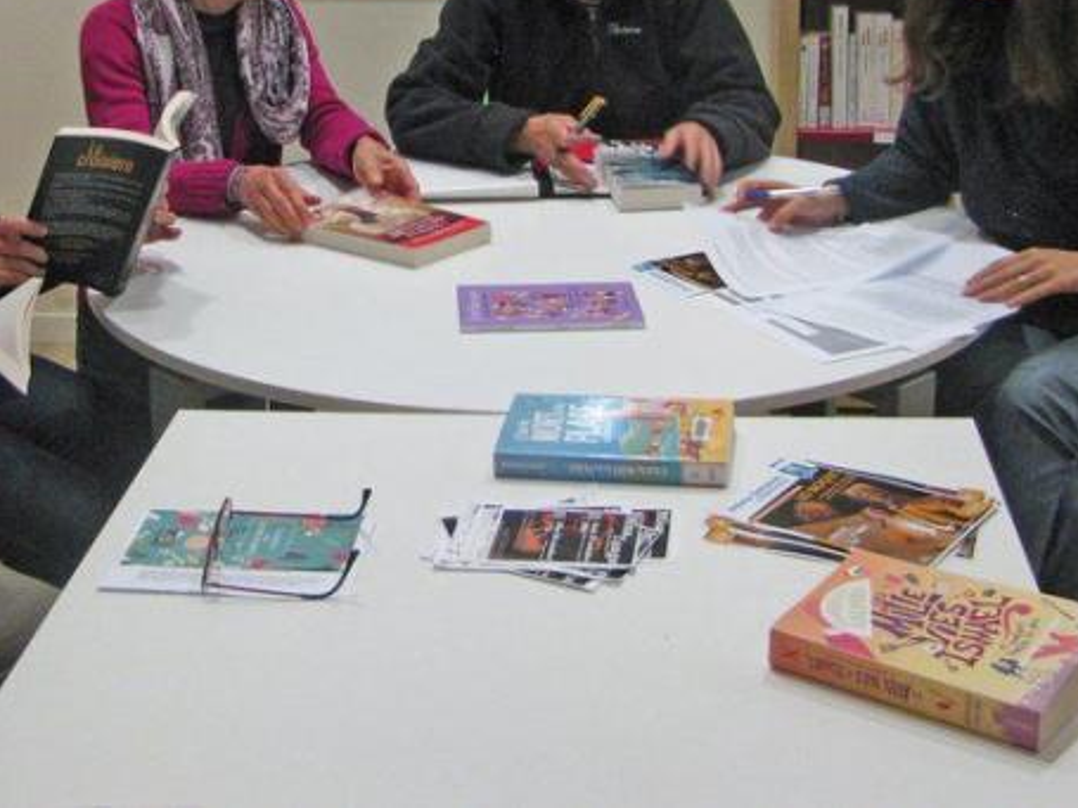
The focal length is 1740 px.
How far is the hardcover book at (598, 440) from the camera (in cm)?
163.0
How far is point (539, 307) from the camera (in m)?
2.125
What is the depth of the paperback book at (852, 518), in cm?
151.4
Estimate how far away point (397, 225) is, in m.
2.424
